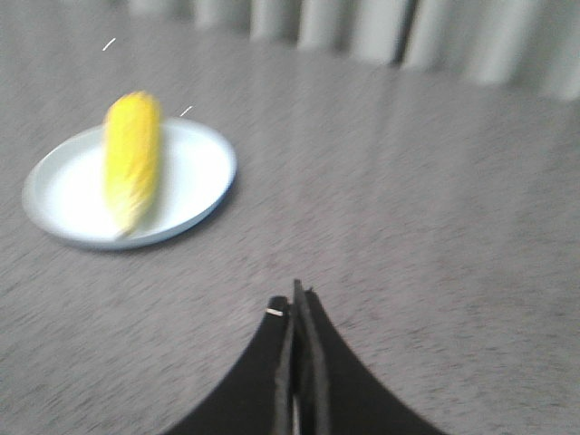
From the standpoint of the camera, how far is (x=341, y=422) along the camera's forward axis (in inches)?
2.47

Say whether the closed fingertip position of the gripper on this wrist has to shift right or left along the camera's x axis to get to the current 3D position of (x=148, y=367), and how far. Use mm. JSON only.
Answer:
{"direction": "left", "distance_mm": 95}

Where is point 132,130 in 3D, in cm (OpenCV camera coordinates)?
(-14.5, -7.1, 42.1)

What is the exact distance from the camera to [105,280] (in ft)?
1.150

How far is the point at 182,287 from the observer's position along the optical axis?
34.9 cm

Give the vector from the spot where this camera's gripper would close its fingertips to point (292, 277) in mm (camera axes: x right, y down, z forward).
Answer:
(1, 25, 245)

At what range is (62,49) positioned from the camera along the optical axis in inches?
26.58

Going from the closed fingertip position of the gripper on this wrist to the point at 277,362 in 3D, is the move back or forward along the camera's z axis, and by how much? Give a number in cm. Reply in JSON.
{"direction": "back", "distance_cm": 3.6}

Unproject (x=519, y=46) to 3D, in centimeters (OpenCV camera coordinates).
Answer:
(32.1, -22.2, 62.3)

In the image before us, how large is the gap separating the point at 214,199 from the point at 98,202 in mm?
109

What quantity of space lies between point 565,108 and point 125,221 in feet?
1.927

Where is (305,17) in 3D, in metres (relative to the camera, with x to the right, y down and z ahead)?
(0.030, -0.303, 0.719)

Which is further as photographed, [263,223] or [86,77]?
[86,77]

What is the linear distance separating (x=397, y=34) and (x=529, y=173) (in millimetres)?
309

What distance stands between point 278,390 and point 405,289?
304 millimetres

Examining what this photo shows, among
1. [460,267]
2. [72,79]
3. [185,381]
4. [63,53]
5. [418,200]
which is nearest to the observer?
[185,381]

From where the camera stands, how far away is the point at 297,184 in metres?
0.456

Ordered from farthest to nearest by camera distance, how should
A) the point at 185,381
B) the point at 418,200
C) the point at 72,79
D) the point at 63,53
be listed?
the point at 63,53, the point at 72,79, the point at 418,200, the point at 185,381

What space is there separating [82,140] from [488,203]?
0.422 m

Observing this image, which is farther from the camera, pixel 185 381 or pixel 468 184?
pixel 468 184

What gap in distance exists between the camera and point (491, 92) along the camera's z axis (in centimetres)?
63.8

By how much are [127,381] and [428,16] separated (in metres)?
0.607

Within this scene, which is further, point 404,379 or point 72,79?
point 72,79

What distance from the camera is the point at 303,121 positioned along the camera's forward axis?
0.555 metres

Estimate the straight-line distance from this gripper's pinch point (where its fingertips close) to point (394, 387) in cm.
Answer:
20.9

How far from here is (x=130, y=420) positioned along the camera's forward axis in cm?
27.0

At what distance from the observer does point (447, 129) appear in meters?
0.555
